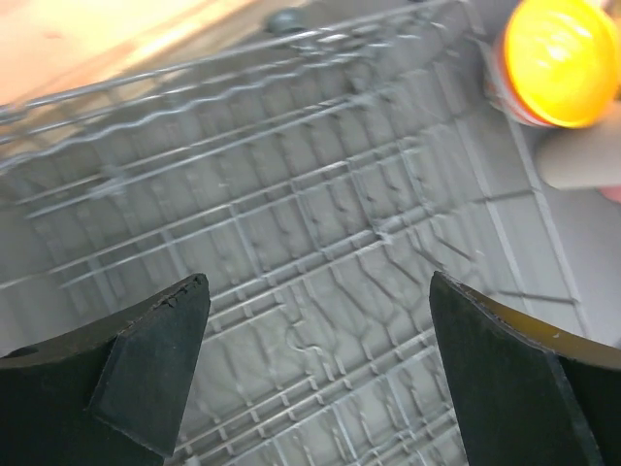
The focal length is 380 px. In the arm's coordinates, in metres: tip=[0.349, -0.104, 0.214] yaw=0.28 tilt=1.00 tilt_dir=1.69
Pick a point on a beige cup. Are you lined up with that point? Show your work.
Beige cup: at (576, 159)
Spot straight below the gripper: (267, 278)
Gap right in the image: about 0.299 m
Gap up in the image: about 0.117 m
Image right, in the arm's axes = (cos(yaw), sin(yaw)) = (cos(0.28), sin(0.28)) = (0.961, 0.276)
Image up, in the arm's axes = (-sin(yaw), cos(yaw)) = (-0.276, 0.961)
Move = gap right * image right + gap up * image up = 0.299 * (0.961, 0.276) + 0.117 * (-0.276, 0.961) = (0.255, 0.195) m
Goal = tip + move = (0.349, -0.104) + (0.255, 0.195) = (0.604, 0.091) m
Length of the move = sqrt(0.255^2 + 0.195^2) = 0.321 m
Lined up (within 0.02 m)? 0.321 >= 0.02, so no
